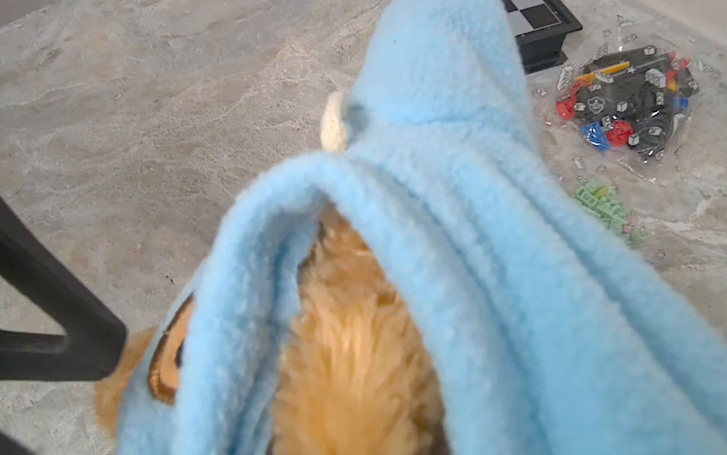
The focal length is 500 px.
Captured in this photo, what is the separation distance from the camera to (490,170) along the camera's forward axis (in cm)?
9.7

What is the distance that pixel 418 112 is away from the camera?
0.119m

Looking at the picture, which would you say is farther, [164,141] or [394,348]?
[164,141]

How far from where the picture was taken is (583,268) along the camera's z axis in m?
0.086

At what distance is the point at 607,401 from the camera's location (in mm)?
73

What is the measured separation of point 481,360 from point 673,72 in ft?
1.462

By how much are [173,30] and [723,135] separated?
0.528 meters

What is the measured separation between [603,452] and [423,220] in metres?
0.040

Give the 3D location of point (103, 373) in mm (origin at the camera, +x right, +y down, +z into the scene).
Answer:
(-70, 36, 135)

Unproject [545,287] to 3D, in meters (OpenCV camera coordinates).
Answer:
(0.029, 0.009, 0.081)

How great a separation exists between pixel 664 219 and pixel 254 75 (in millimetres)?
374

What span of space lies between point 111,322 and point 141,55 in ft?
1.403

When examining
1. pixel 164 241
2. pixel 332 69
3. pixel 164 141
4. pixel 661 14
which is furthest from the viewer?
pixel 661 14

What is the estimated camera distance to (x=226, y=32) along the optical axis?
0.503m

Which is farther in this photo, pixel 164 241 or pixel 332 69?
pixel 332 69

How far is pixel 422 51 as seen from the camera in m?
0.131

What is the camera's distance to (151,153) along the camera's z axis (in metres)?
0.429

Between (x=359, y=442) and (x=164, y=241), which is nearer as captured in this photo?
(x=359, y=442)

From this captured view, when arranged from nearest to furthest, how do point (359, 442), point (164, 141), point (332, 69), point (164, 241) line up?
point (359, 442) < point (164, 241) < point (164, 141) < point (332, 69)

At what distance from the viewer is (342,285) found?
0.293ft

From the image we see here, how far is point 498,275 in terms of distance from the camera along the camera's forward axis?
0.083m

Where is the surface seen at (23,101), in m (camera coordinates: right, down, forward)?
(-0.317, -0.110, 0.457)

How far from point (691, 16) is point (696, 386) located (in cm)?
57.3
